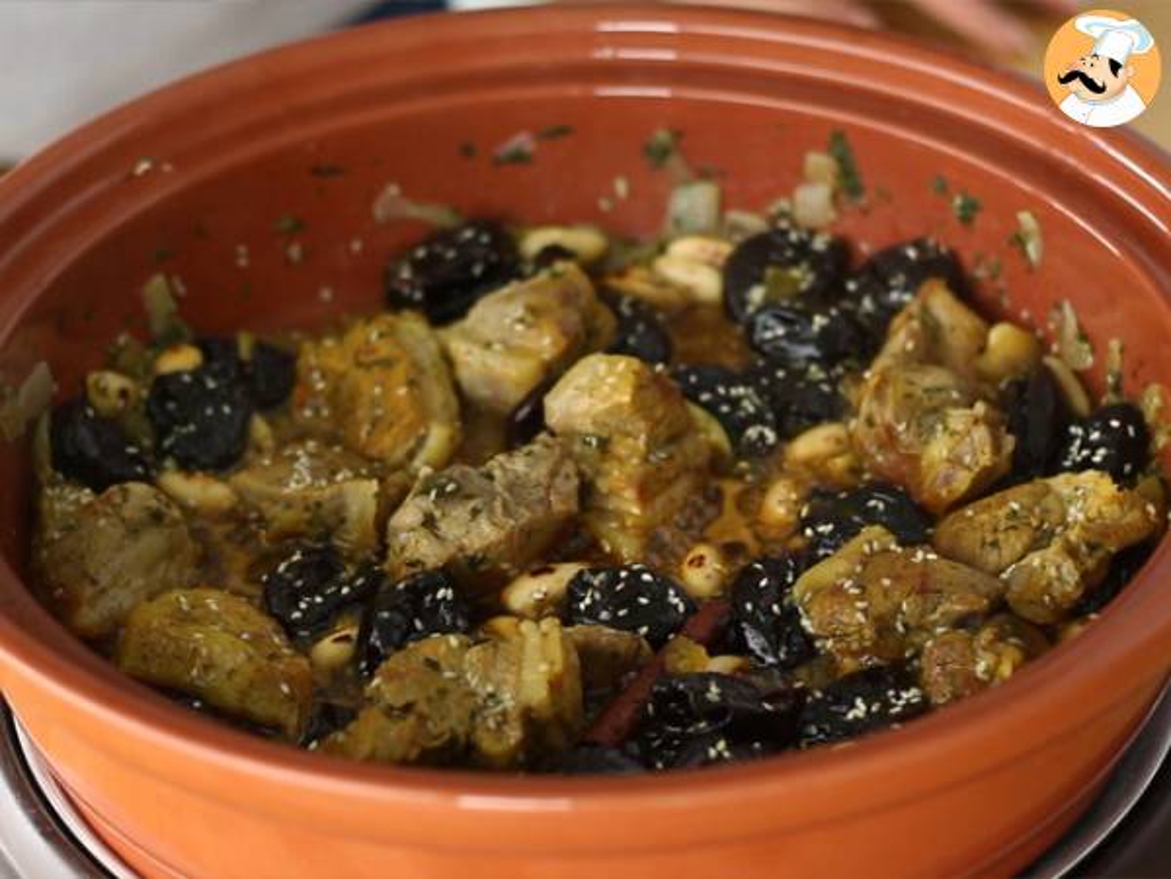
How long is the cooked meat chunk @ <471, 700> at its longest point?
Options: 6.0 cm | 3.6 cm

6.0 cm

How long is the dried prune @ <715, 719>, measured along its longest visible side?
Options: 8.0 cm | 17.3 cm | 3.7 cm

3.7 cm

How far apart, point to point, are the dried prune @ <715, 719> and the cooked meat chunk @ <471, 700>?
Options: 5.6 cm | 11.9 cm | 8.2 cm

5.6 cm

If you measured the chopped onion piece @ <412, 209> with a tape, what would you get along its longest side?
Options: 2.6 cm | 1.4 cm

2.6 cm

